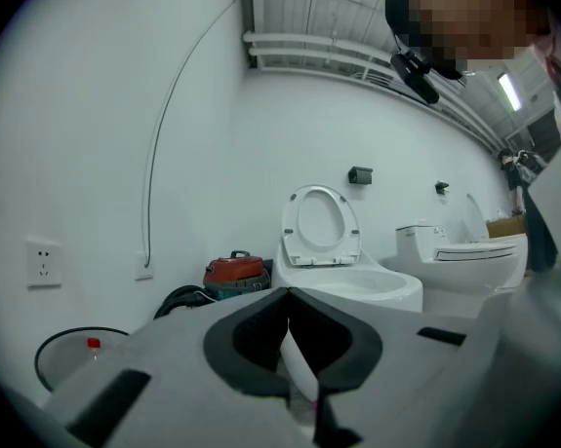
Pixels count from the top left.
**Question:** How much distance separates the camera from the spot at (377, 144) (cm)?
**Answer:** Around 115cm

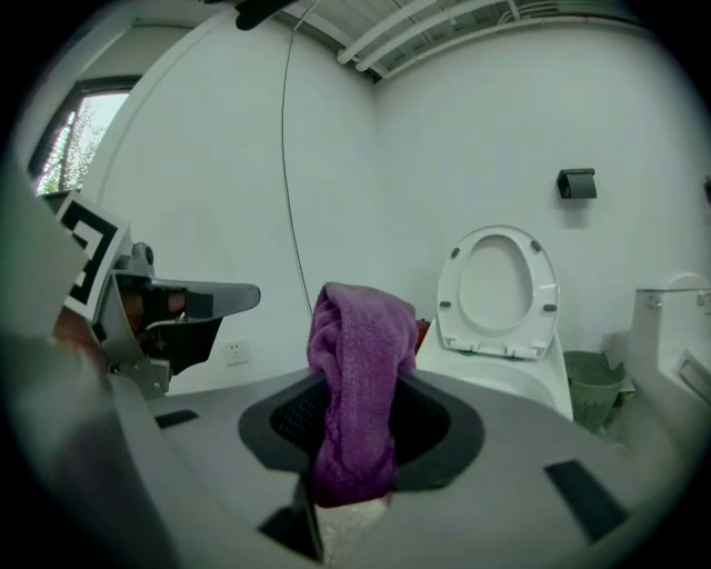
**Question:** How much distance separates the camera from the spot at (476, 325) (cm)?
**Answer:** Around 44cm

